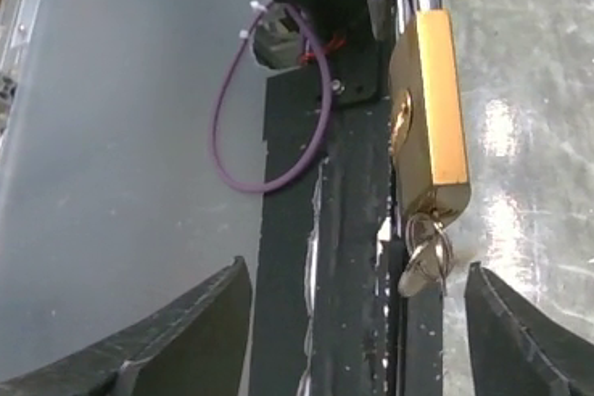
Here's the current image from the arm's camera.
[request] Would the gripper still be short of the small silver key near (422,258) after advancing 3.1 centimetres in the direction it points? Return a boolean.
[reply] false
[request] Report fingertip-to-padlock near (430,118) range. Tell me briefly.
[reply] I'd put it at 4.3 centimetres.
[request] left or right of the gripper, the small silver key near (422,258)? Tell me briefly.
[reply] Right.
